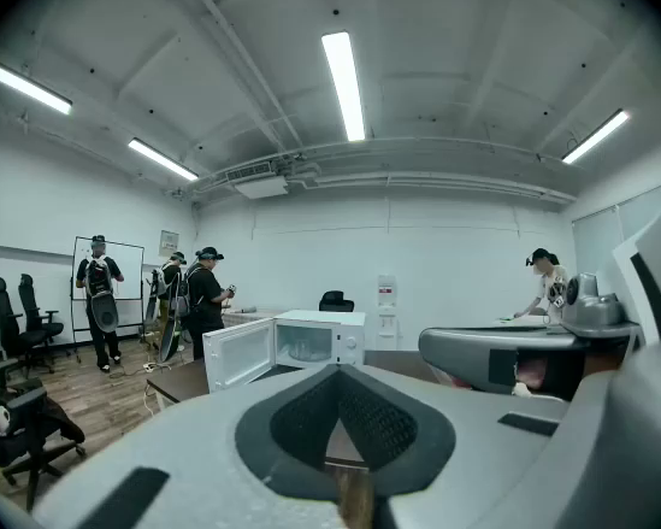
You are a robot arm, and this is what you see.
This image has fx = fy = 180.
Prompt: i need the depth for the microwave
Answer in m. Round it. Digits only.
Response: 0.9

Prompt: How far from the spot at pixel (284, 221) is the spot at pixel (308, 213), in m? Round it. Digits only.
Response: 0.5

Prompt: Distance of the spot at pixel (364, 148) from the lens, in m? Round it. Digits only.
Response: 2.6

